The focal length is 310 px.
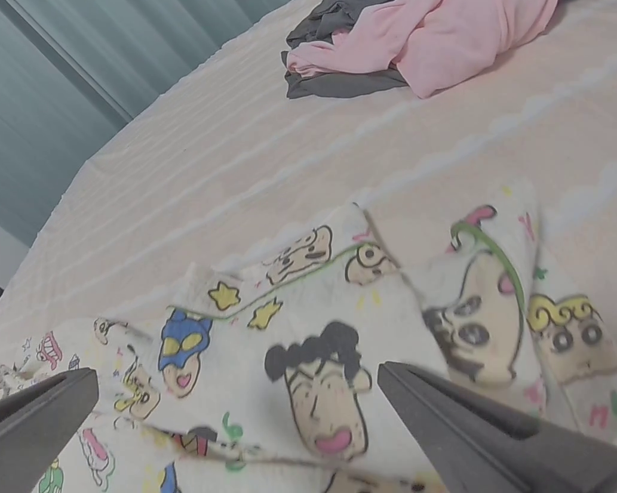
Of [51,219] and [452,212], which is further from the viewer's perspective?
[51,219]

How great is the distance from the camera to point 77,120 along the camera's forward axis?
1265mm

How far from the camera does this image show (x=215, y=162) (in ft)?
1.243

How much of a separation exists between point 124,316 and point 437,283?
282mm

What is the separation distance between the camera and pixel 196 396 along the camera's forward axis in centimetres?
15.1

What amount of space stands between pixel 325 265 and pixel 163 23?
59.35 inches

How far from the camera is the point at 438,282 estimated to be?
0.145 metres

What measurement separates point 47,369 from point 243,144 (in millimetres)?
381

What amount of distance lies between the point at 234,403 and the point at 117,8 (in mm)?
1632

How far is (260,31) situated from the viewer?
2.553 feet

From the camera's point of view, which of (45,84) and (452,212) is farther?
(45,84)

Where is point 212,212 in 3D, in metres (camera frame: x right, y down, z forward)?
(-0.099, -0.035, 0.310)

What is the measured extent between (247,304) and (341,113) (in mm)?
211

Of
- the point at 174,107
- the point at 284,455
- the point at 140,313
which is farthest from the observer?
the point at 174,107

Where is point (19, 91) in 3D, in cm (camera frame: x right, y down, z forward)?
(-150.6, -82.8, 104.7)

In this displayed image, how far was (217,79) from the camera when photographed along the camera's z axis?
697mm

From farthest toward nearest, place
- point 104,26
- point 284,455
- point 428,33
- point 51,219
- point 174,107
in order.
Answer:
point 104,26 > point 51,219 > point 174,107 > point 428,33 > point 284,455

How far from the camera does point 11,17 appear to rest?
786 millimetres

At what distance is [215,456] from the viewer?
0.130 metres

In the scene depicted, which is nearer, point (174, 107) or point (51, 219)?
point (174, 107)

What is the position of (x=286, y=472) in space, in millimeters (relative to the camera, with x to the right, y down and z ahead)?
(-4, 92, 113)

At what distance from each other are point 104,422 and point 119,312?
0.425 feet

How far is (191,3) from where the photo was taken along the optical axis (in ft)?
3.460
